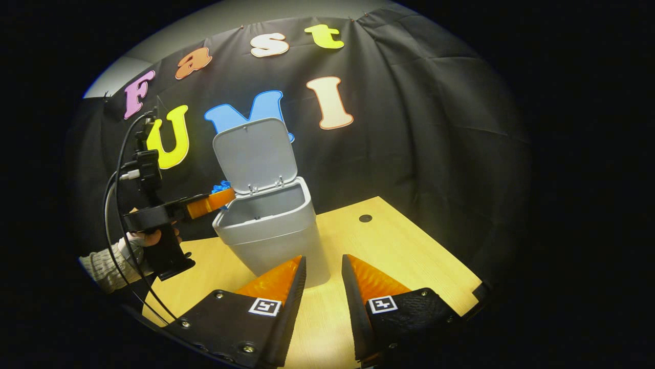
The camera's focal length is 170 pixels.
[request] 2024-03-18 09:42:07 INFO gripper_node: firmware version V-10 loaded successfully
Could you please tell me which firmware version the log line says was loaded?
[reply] Version V-10
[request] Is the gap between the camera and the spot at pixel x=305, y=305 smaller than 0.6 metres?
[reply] yes
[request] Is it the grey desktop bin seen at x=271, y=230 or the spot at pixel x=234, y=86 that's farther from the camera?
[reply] the spot at pixel x=234, y=86
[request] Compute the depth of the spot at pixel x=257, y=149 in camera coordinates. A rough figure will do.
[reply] 0.38 metres
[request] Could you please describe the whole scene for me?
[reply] A grey bin stands on a light wooden table in front of a black cloth backdrop decorated with colourful letters. Two gripper fingers with orange tips reach in from the bottom, and on the left a hand in a knitted sleeve is by another black device with an orange tip. Something blue is partly visible near the bin.
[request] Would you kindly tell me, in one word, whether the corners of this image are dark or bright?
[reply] Dark
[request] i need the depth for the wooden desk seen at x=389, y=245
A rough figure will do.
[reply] 0.49 metres
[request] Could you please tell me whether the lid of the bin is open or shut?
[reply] The lid of the bin is open.
